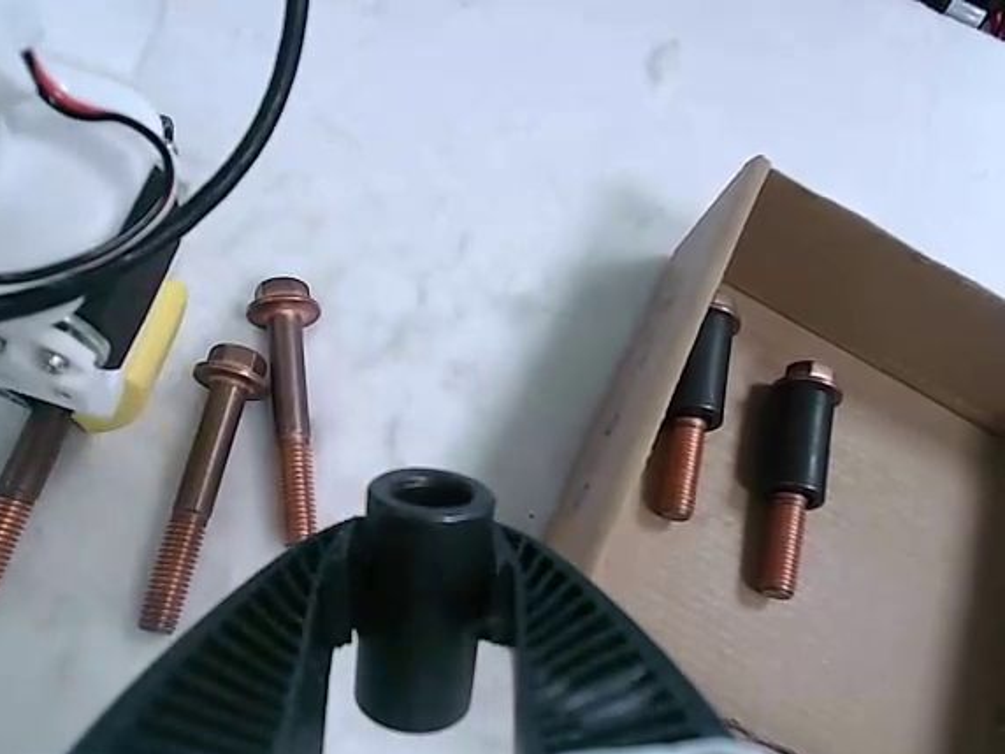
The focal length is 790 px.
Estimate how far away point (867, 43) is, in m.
0.345
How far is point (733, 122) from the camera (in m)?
0.308
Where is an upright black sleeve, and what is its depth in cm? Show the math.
Pixel: (427, 616)
Endpoints: (417, 732), (426, 470)
Size in the image = sqrt((426 - 417)^2 + (732 - 470)^2) = 262 px
Real size: about 4.2 cm
Depth = focal length * real size / size in the image = 790 * 4.2 / 262 = 12.7 cm
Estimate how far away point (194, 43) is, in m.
0.264
